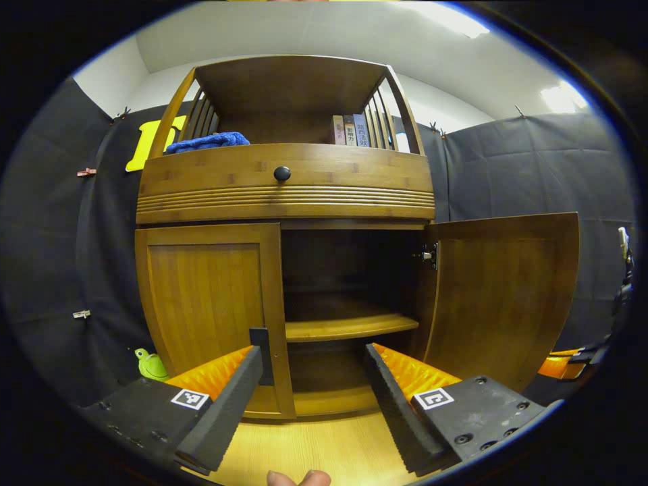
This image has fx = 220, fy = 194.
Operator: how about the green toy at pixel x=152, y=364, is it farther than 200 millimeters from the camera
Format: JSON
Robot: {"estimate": true}
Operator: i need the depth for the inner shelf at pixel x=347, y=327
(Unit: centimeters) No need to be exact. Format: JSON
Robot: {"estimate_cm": 39}
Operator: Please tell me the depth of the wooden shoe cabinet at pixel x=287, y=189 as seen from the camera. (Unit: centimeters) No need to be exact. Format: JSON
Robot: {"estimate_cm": 34}
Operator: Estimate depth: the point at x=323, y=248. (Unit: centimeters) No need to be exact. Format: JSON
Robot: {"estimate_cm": 74}
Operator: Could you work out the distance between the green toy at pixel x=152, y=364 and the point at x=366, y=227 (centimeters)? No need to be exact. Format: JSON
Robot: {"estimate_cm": 70}
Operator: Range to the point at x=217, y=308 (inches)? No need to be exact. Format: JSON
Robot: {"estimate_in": 13}
